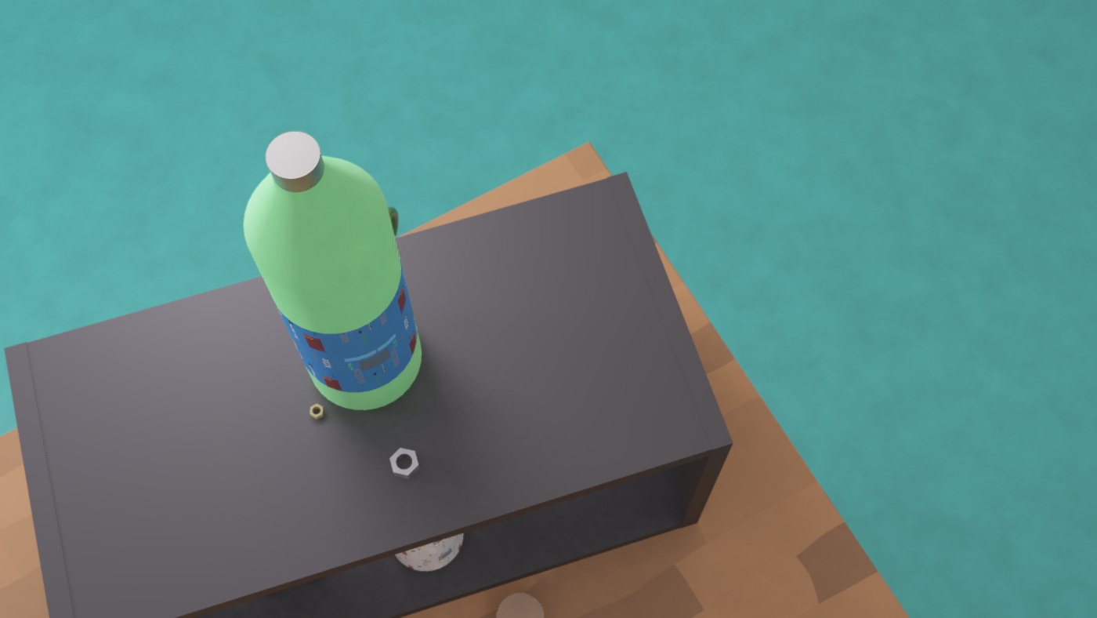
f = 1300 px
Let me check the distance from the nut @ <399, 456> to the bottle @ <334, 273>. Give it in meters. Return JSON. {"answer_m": 0.2}
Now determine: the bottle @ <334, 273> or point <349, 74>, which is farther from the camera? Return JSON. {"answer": "point <349, 74>"}
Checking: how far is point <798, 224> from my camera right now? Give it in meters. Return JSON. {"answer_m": 2.1}
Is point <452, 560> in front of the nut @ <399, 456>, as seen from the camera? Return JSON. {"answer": false}
